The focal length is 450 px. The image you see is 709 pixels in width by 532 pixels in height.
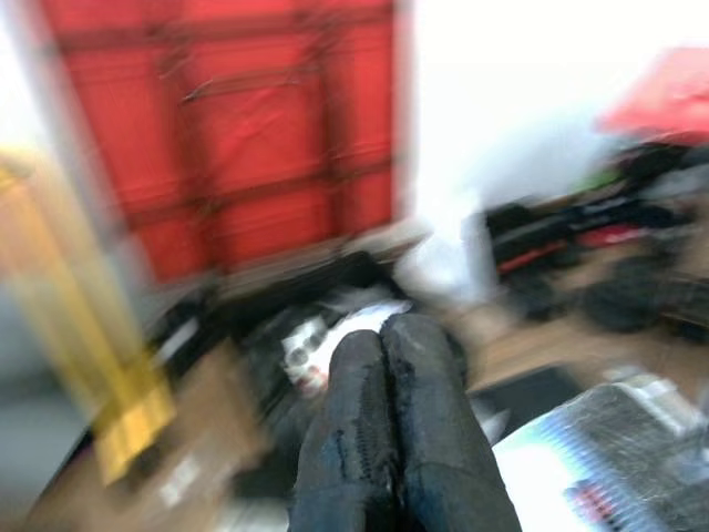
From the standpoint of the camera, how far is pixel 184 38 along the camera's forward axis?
101.2cm

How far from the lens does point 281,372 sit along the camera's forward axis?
1052 millimetres

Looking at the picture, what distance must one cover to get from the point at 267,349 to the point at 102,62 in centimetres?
73.4

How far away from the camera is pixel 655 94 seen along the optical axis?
1.006 metres

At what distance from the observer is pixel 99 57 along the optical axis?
3.169 ft

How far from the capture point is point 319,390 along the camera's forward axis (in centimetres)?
104.0

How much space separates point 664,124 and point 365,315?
77.0 centimetres

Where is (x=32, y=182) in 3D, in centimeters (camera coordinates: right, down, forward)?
(-60.9, -15.3, 82.6)

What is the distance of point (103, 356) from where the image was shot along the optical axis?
1.046 metres

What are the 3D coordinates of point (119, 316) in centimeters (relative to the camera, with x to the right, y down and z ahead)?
(-57.1, 12.1, 105.4)

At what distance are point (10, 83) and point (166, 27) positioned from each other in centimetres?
36.1

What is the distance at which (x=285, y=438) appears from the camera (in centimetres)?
88.7

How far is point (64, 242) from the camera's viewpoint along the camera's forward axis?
0.895 metres

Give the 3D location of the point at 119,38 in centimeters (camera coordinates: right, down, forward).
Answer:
(-52.4, -49.1, 96.5)

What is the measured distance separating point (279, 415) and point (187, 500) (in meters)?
0.304

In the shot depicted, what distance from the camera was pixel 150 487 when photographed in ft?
3.416

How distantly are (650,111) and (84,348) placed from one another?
4.310 ft

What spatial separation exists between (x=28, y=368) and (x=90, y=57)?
26.68 inches
